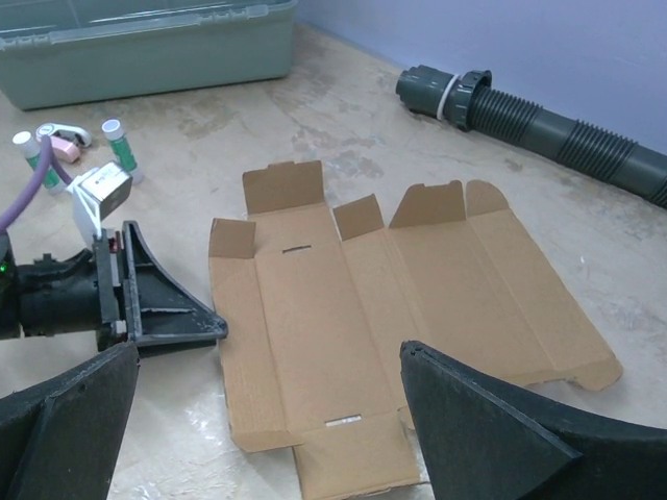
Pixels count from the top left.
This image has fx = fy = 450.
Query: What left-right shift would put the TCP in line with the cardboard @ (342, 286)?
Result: right: 67 mm
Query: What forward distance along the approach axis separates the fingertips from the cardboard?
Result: 198 mm
